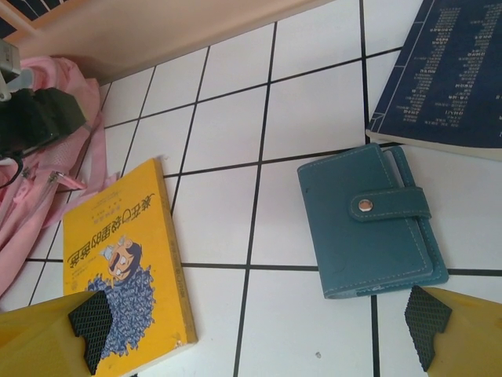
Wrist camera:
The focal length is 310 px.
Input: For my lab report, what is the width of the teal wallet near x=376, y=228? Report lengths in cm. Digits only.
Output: 8.0
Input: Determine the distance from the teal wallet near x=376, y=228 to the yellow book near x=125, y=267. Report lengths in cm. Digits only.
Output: 23.8
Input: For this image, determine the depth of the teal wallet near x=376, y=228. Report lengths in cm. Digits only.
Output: 21.1
